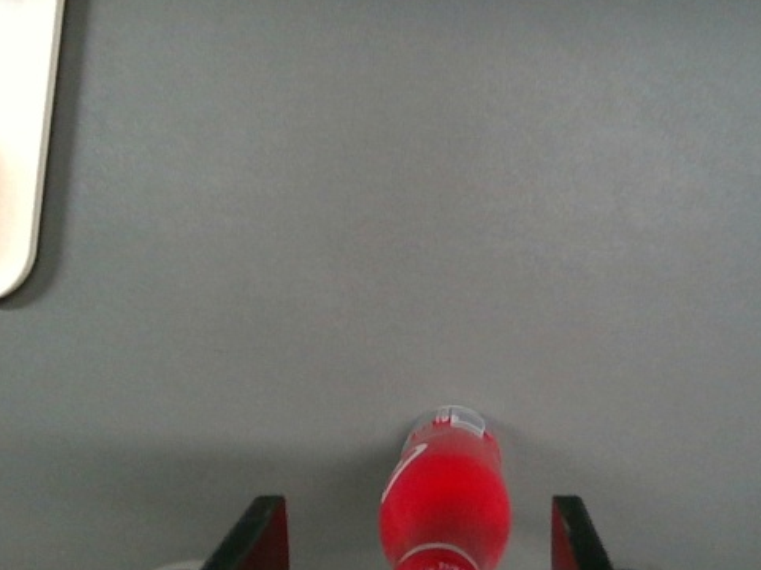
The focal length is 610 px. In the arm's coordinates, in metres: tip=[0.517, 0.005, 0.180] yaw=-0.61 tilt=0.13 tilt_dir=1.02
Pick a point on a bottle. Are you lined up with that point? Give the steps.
Bottle: at (447, 540)
Spot straight below the gripper: (430, 435)
Error right in the picture ≈ 0.008 m
Error up in the picture ≈ -0.019 m
Picture right, in the arm's axes = (cos(yaw), sin(yaw)) = (cos(-0.61), sin(-0.61)) = (0.820, -0.573)
Picture up, in the arm's axes = (-sin(yaw), cos(yaw)) = (0.573, 0.820)
Move = error right × picture right + error up × picture up = 0.008 × (0.820, -0.573) + (-0.019) × (0.573, 0.820) = (-0.004, -0.020) m
Target = tip + move = (0.517, 0.005) + (-0.004, -0.020) = (0.513, -0.015) m
Distance to move = √((-0.004)² + (-0.020)²) = 0.02040 m
Lined up (within 0.02 m)? 0.02040 ≥ 0.02, so no
